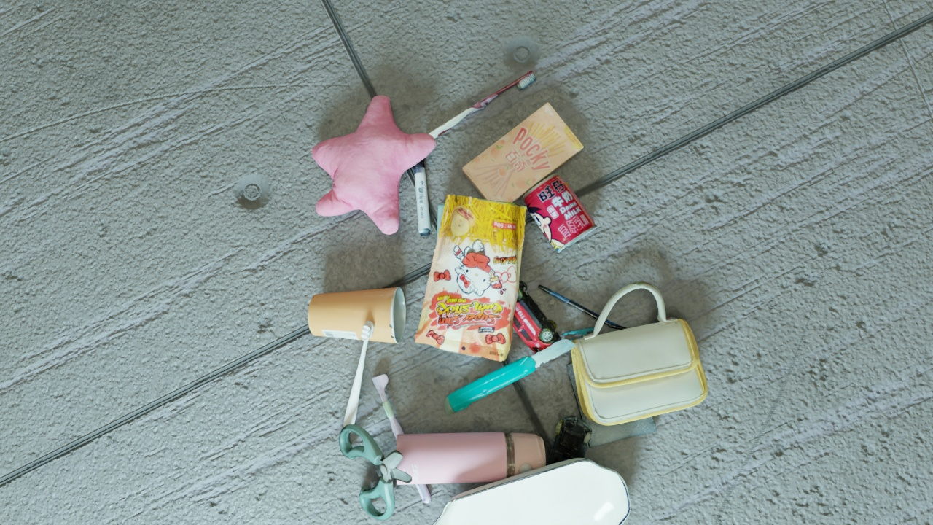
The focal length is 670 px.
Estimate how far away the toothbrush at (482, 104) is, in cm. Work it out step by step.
Edge pixels: (431, 137), (534, 75)
Actual span parallel to the image plane ~ 17.5 cm
Span in pixels = sqrt((534 - 431)**2 + (137 - 75)**2) = 120 px
Distance from the camera = focal length * actual span / span in pixels = 670 * 17.5 / 120 = 97.7 cm
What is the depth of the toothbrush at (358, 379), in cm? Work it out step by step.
Edge pixels: (369, 320), (348, 425)
Actual span parallel to the image plane ~ 14.5 cm
Span in pixels = sqrt((369 - 348)**2 + (425 - 320)**2) = 107 px
Distance from the camera = focal length * actual span / span in pixels = 670 * 14.5 / 107 = 90.8 cm
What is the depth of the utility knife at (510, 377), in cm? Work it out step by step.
Edge pixels: (446, 407), (571, 340)
Actual span parallel to the image plane ~ 19.4 cm
Span in pixels = sqrt((571 - 446)**2 + (407 - 340)**2) = 142 px
Distance from the camera = focal length * actual span / span in pixels = 670 * 19.4 / 142 = 91.5 cm
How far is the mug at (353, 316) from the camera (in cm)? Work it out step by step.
Edge pixels: (308, 315), (406, 315)
Actual span parallel to the image plane ~ 13.6 cm
Span in pixels = 406 - 308 = 98 px
Distance from the camera = focal length * actual span / span in pixels = 670 * 13.6 / 98 = 93.0 cm
